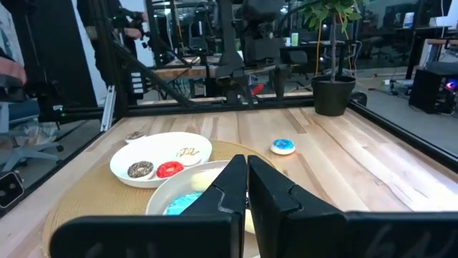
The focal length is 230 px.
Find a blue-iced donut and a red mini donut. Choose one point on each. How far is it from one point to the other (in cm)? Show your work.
Blue-iced donut: pixel (282, 147), depth ≈ 47.5 cm
Red mini donut: pixel (170, 168), depth ≈ 40.8 cm
Gap across the image ≈ 21.3 cm
Depth gap = 47.5 - 40.8 = 6.7 cm
Straight-line distance = √(gap across the image² + depth gap²) = √(21.3² + 6.7²) = 22.3 cm
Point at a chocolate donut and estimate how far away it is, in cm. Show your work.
Pixel: (140, 168)
Edges: (128, 173), (153, 165)
Apparent size = √((153 - 128)² + (173 - 165)²) = 26 px
Actual size ≈ 4.5 cm
Distance from the camera = focal length × actual size / apparent size = 230 × 4.5 / 26 = 39.8 cm
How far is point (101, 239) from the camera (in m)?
0.034
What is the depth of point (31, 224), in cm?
32.3
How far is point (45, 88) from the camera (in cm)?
72.8
